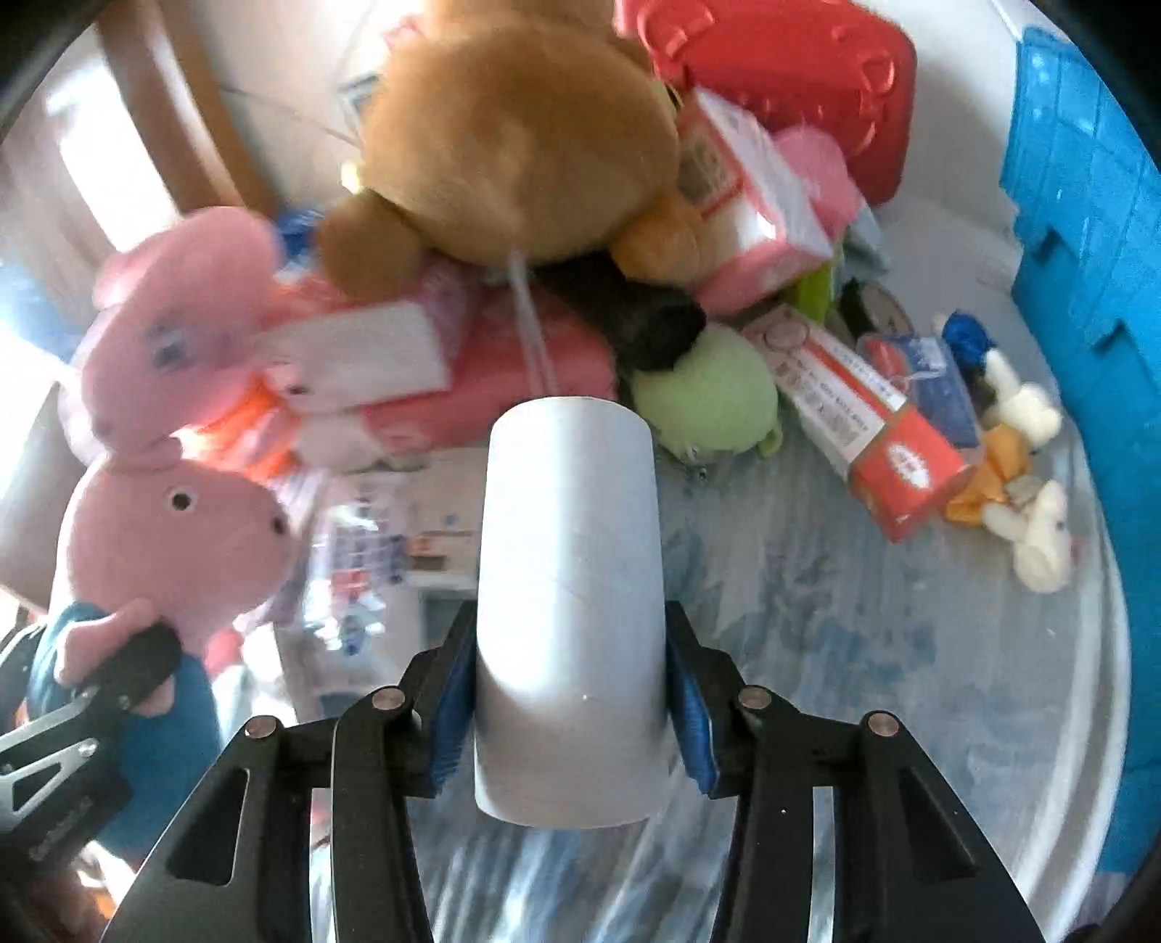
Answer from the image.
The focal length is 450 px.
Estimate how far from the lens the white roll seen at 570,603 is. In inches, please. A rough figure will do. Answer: 4
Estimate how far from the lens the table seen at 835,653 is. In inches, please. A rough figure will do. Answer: 6
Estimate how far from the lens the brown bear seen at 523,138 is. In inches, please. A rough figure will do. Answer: 4
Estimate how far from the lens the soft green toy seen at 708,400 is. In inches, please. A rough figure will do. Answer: 7
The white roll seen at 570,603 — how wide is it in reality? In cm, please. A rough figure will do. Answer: 4
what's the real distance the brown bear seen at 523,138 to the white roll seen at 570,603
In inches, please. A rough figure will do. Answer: 5
